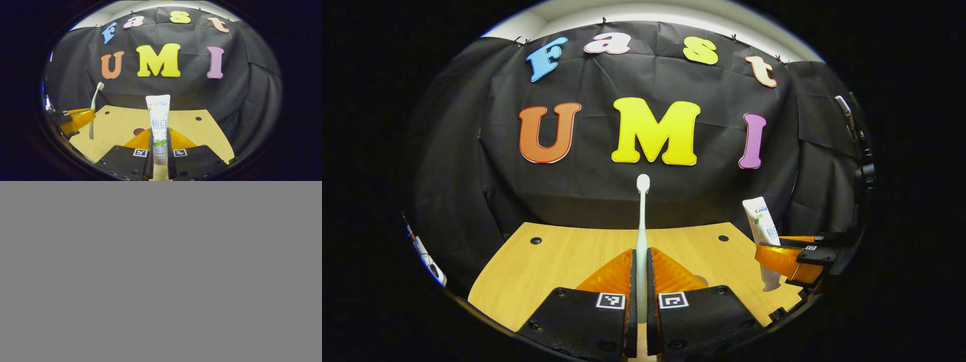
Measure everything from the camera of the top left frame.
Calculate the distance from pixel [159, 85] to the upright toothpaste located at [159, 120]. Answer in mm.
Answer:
Best guess: 558 mm.
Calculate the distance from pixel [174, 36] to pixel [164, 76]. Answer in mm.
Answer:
Best guess: 404 mm.
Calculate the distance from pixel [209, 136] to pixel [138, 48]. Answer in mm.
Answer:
Best guess: 943 mm.
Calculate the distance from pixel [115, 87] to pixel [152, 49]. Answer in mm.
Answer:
Best guess: 531 mm.
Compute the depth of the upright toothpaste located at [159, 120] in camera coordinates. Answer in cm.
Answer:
About 12.2 cm.
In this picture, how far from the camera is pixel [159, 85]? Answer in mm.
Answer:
About 665 mm from the camera.
